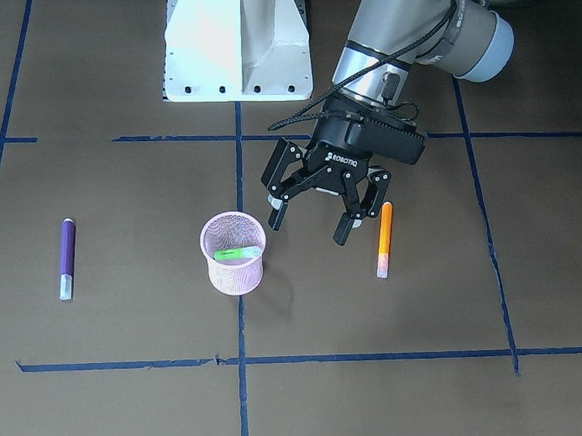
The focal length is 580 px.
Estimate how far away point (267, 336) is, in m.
0.84
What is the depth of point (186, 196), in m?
0.94
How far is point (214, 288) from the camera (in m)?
0.88
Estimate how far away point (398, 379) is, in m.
0.83
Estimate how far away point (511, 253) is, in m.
0.93
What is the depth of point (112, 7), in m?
1.11
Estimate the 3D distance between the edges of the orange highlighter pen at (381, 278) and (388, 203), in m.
0.13
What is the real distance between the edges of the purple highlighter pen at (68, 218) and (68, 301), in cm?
13.4
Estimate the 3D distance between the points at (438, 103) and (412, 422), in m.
0.59
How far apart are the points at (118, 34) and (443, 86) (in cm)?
60.6
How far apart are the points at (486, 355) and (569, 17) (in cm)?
75.3
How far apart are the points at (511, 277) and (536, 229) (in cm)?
10.9
